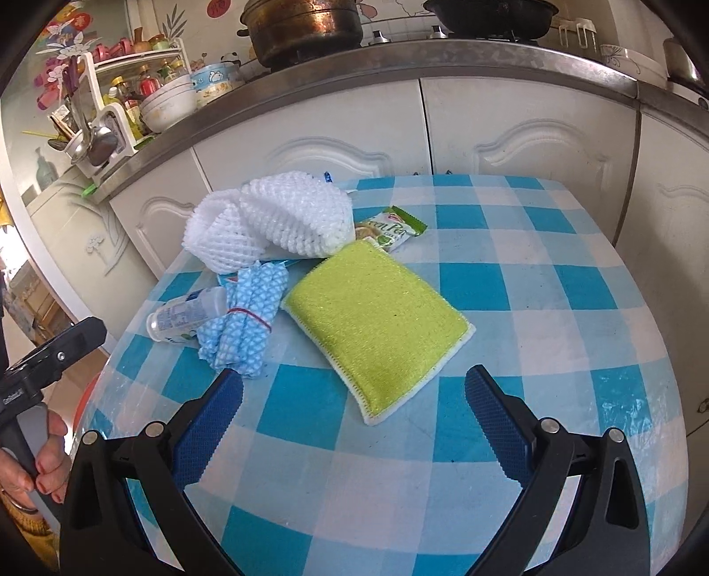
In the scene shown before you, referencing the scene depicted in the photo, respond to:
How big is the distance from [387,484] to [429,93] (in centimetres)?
43.1

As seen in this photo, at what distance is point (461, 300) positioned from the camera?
20.2 cm

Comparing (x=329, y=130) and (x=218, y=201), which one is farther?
(x=329, y=130)

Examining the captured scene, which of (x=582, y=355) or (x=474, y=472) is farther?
(x=582, y=355)

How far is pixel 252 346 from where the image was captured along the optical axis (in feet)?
0.601

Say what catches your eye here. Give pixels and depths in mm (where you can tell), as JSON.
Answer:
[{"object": "cloth", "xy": [241, 321], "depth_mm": 185}, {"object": "nets", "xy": [275, 221]}, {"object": "bottle", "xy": [186, 313], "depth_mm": 200}, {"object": "green snack wrapper", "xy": [392, 228], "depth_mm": 251}, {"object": "sponge", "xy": [377, 325], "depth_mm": 171}]

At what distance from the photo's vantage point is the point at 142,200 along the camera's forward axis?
48.7cm

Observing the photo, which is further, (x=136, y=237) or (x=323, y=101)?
(x=136, y=237)

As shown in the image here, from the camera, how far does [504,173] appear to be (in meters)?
0.358

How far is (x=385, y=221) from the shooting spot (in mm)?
259

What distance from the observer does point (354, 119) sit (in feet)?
1.135

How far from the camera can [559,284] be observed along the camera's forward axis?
0.620ft

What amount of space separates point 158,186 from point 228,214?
448mm

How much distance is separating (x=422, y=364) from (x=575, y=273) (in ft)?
0.586

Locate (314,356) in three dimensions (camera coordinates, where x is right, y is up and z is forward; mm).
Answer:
(-30, -45, 193)

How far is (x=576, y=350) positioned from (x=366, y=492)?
0.553ft

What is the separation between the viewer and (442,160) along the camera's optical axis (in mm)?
369

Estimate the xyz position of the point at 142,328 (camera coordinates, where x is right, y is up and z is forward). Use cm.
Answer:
(-26.6, -4.4, 26.0)
